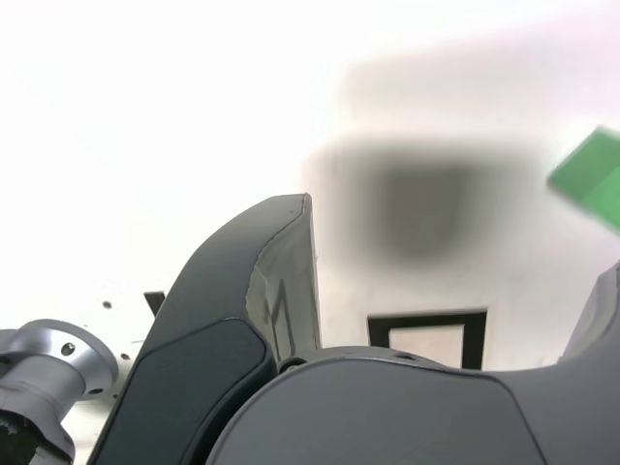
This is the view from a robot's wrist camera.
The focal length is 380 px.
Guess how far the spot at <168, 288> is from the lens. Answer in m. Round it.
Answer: approx. 0.32 metres
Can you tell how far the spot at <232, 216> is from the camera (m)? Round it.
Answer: approx. 0.28 metres
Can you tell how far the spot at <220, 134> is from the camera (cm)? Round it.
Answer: approx. 25 centimetres
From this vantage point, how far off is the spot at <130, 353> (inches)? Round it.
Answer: approx. 15 inches
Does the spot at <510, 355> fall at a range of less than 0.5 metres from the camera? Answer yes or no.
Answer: yes
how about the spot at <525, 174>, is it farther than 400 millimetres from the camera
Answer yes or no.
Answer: no
